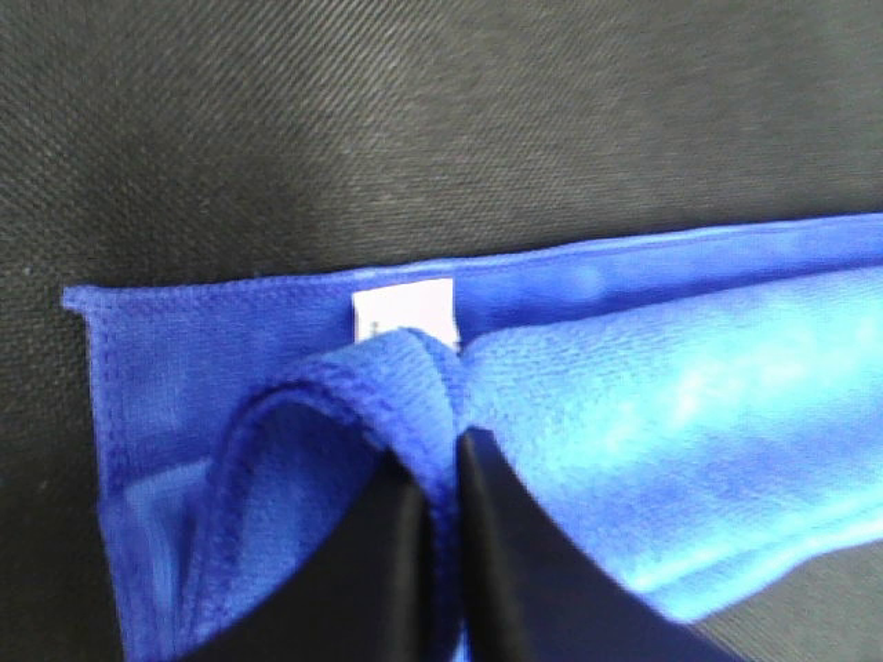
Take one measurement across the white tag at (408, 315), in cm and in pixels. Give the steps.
Physical span ≈ 2.6 cm
Edges: (354, 318), (455, 314)
Span in the image = √((455 - 354)² + (318 - 314)²) = 101 px
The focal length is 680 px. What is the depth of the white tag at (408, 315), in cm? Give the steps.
Distance = focal length × physical span / span in the image = 680 × 2.6 / 101 = 17.5 cm
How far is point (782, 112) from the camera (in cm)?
22.2
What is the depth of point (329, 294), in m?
0.157
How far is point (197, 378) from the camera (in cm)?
14.5
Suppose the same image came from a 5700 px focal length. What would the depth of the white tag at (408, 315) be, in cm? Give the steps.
Distance = focal length × physical span / span in the image = 5700 × 2.6 / 101 = 146.7 cm
